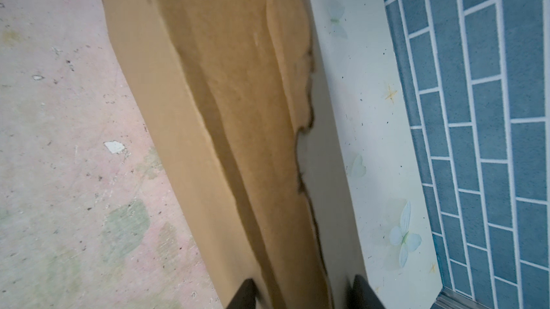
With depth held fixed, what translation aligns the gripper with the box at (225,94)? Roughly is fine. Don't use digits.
Left: twenty millimetres, then up: seventy-six millimetres.
